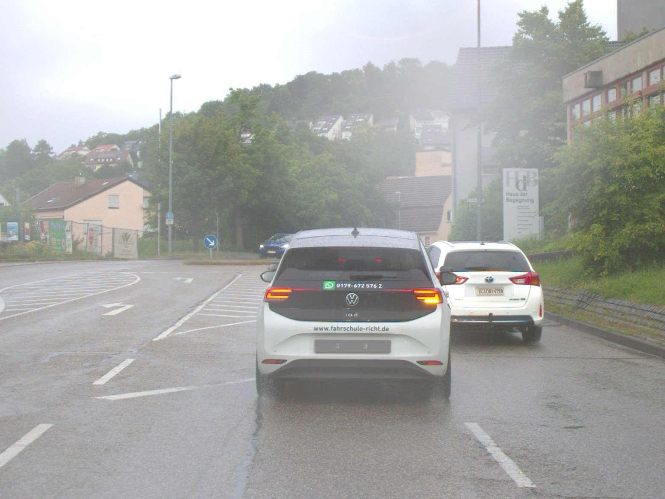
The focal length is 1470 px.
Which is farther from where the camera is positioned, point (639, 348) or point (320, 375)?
point (639, 348)

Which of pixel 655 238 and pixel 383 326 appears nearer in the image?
pixel 383 326

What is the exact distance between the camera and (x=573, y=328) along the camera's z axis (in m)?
24.1

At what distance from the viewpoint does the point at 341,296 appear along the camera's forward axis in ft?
40.9

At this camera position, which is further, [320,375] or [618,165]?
[618,165]

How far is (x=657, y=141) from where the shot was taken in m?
27.3

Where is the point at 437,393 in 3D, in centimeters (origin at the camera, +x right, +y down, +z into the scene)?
(88, 120, 1239)

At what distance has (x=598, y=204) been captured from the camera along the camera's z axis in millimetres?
28112

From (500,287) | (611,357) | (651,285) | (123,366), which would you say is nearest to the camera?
(123,366)

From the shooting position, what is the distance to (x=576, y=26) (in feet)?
188

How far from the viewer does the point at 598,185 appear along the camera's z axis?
93.3ft

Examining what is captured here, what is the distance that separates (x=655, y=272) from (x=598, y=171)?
217 centimetres

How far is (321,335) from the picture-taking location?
12.4m

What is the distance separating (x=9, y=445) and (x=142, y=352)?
8035 millimetres

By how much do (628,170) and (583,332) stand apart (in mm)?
5287

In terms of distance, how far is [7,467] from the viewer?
9.42m

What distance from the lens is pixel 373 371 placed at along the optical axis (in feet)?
40.5

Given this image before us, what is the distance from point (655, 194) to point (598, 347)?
27.6ft

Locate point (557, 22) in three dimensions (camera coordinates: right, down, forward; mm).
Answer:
(8714, -8722, 56856)

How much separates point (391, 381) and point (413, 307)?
0.65 m

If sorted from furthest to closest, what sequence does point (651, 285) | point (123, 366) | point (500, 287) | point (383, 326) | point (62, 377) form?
point (651, 285) > point (500, 287) > point (123, 366) > point (62, 377) > point (383, 326)

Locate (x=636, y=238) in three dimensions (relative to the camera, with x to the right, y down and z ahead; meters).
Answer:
(5.71, -0.21, 27.64)

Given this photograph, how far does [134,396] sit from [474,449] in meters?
4.15
